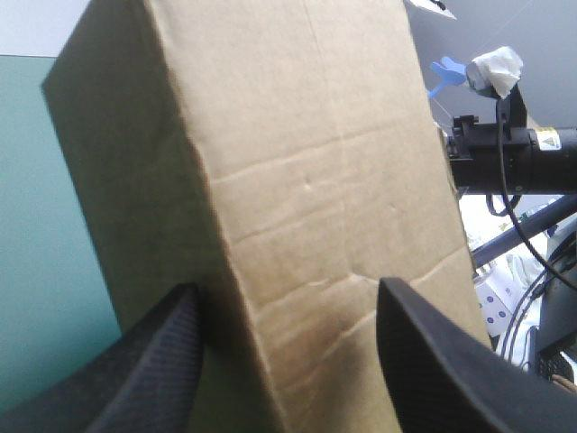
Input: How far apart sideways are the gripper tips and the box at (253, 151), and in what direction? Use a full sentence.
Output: Taken left-right from the claw, the box is located 0.9 cm left.
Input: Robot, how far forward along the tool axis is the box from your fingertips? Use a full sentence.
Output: Looking down the gripper's axis, the fingertips are behind the box by 0.9 cm.
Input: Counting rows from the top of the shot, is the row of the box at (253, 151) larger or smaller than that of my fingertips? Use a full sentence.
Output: The row number is smaller for the box at (253, 151).
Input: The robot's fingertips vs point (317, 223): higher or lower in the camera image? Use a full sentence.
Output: In the camera image, the robot's fingertips appear lower than point (317, 223).
